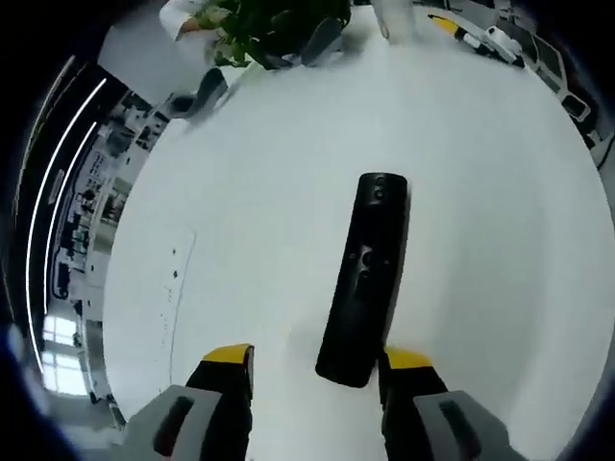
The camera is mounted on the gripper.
1. Pixel (195, 325) and pixel (312, 386): which of them is farther from the lens?
pixel (195, 325)
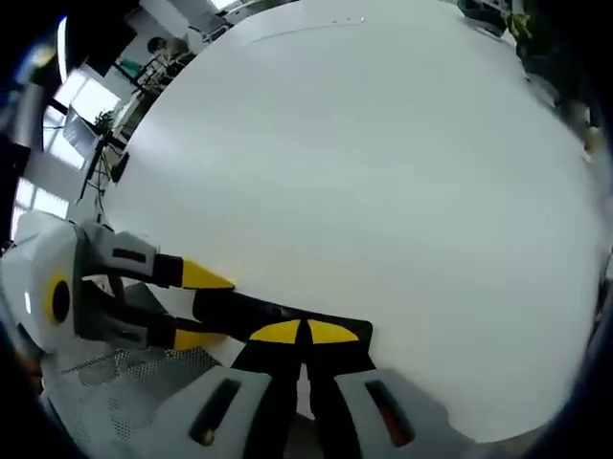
2. Pixel (177, 173) and pixel (225, 389): which of them is farther from the lens?
pixel (177, 173)
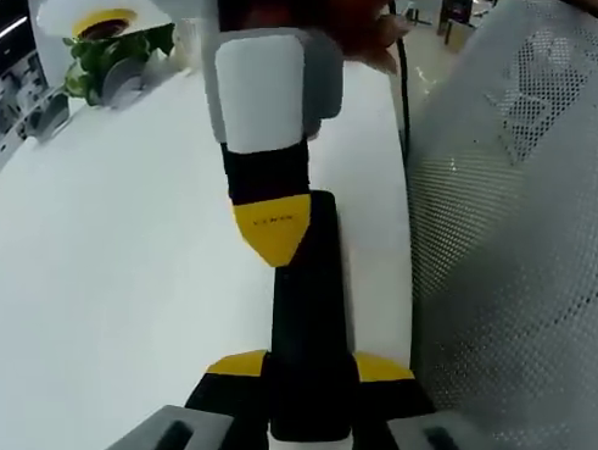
3. Pixel (177, 348) and pixel (359, 379): which of them is farther from the lens?
pixel (177, 348)
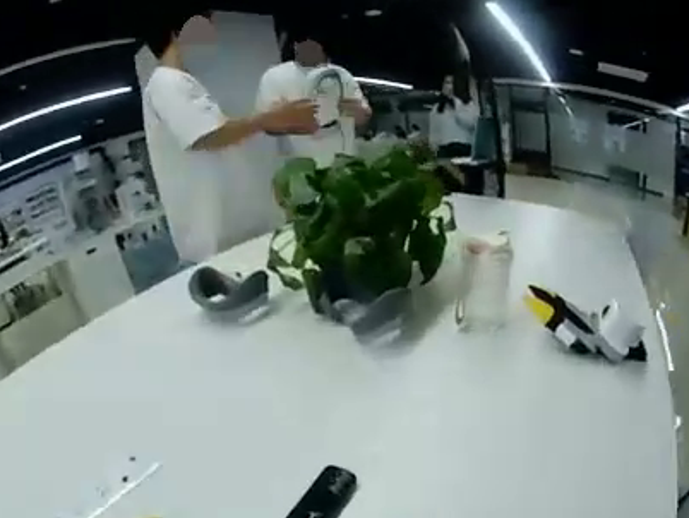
4. Pixel (235, 136) and pixel (292, 499): which of them is farther from the lens?
pixel (235, 136)
